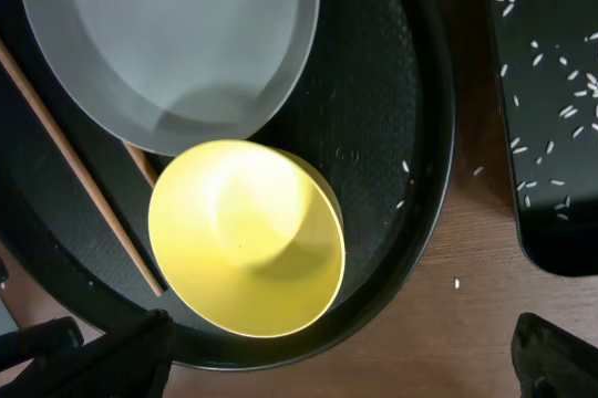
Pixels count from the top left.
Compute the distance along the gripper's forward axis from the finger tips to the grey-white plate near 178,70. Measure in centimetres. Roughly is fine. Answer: I'd say 17 cm.
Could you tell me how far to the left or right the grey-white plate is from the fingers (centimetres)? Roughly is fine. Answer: For the grey-white plate: 11 cm left.
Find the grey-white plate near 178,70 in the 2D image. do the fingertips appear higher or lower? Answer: The fingertips are lower in the 2D image.
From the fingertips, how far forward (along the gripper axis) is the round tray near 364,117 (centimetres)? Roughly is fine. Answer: That'd be 14 cm.
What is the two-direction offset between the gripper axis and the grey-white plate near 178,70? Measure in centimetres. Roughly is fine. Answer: The gripper should go 11 cm left and 5 cm up.
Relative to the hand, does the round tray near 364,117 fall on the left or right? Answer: Right, no doubt.
